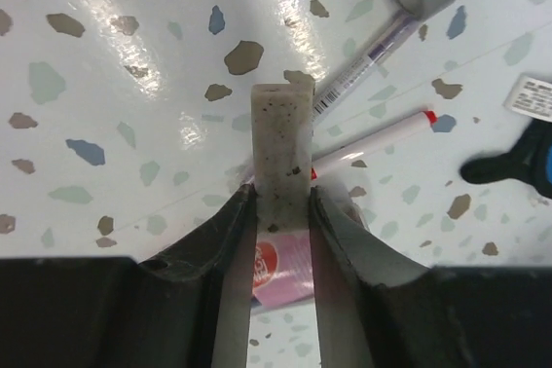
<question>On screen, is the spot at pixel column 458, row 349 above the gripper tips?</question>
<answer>No.</answer>
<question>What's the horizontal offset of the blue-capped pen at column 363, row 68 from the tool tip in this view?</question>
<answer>3.9 cm right, approximately.</answer>
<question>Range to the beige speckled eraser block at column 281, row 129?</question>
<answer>Estimated at 12.7 cm.</answer>
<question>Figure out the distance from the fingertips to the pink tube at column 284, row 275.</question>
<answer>Approximately 7.1 cm.</answer>
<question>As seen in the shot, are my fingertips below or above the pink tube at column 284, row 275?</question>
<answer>In the shot, the fingertips are above the pink tube at column 284, row 275.</answer>
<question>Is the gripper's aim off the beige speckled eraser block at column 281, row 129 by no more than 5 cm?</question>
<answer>Yes</answer>
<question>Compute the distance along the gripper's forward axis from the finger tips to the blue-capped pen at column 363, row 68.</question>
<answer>6.3 cm forward.</answer>
